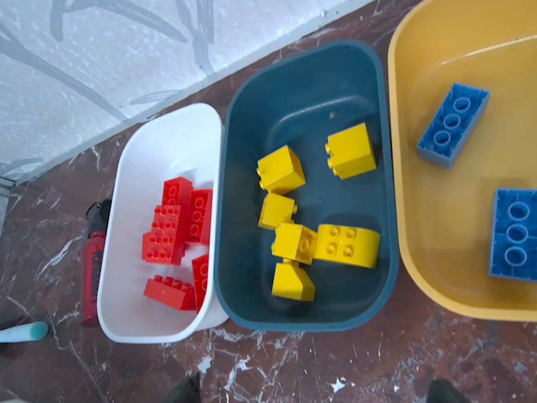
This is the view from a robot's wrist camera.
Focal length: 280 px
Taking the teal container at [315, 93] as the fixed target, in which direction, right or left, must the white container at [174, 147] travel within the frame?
right
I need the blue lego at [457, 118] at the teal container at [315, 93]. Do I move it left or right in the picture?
left
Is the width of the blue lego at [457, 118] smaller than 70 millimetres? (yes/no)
yes
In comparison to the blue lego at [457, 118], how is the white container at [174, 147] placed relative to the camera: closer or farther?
farther
